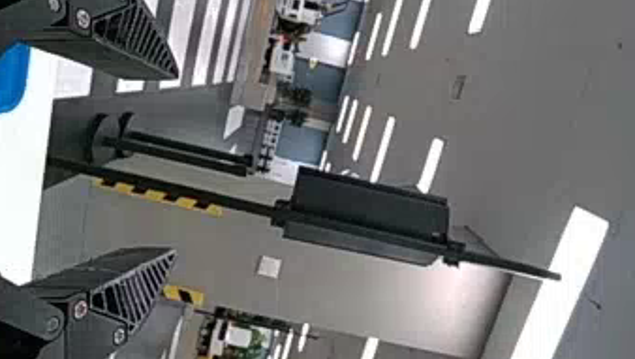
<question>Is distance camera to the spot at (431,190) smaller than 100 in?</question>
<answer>no</answer>
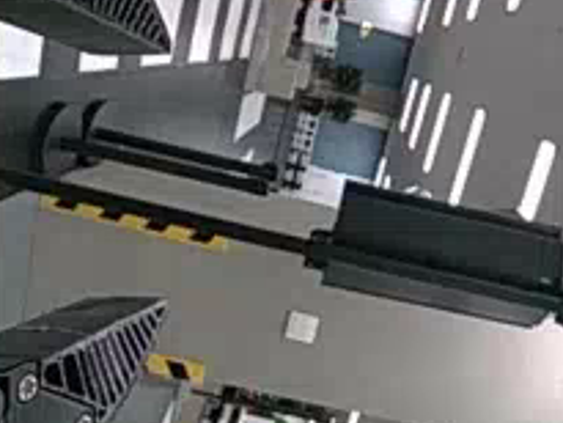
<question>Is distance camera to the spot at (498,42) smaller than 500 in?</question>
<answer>yes</answer>
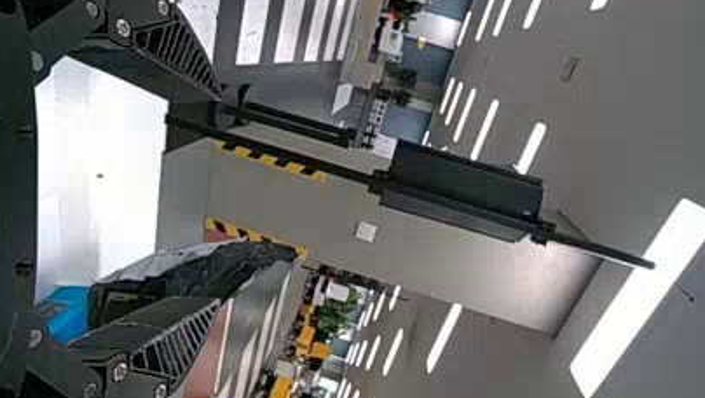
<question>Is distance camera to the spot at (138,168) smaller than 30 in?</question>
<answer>yes</answer>
